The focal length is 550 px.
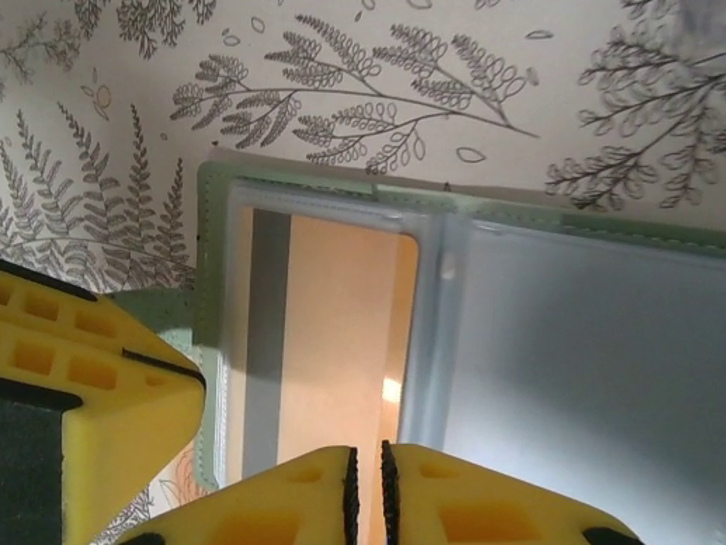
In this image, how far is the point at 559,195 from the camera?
0.111m

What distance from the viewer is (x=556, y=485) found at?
117 millimetres

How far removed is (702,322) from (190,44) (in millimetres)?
149

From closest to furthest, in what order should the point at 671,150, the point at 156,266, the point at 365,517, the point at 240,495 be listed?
the point at 240,495 < the point at 671,150 < the point at 365,517 < the point at 156,266

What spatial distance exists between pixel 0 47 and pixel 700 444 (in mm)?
266

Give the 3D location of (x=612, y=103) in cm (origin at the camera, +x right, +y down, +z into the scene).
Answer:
(4.8, -3.2, 10.3)

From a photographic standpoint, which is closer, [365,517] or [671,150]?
[671,150]

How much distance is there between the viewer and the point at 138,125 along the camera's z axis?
0.580ft

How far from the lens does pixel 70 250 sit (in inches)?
8.17

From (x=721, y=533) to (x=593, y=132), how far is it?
0.260 feet

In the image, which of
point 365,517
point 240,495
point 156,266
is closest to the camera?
point 240,495

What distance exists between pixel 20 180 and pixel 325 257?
0.161 meters

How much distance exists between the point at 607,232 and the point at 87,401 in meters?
0.106

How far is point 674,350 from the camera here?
4.03 inches

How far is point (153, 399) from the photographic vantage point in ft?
0.386

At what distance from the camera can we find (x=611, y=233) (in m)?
0.105

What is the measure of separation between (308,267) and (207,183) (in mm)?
43

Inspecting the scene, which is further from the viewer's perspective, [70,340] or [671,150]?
[70,340]

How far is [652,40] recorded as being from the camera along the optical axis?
0.321 ft

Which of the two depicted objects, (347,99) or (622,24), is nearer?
(622,24)

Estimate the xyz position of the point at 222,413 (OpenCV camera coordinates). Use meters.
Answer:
(-0.042, 0.043, 0.166)

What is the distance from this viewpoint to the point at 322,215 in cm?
13.0

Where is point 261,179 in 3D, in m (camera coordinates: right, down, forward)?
(-0.027, -0.025, 0.146)
